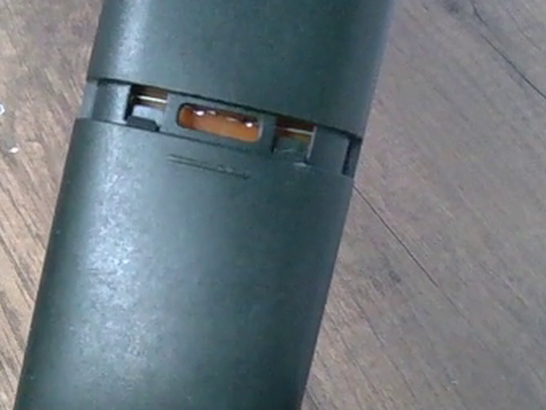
depth of the spot at [339, 82] (centimeters): 8.6
the spot at [65, 335] depth estimate (centimeters): 8.1
nearest pick (the spot at [369, 338], the spot at [297, 248]): spot at [297, 248]
d(the spot at [339, 82], the spot at [84, 31]) (centimeters): 26.6
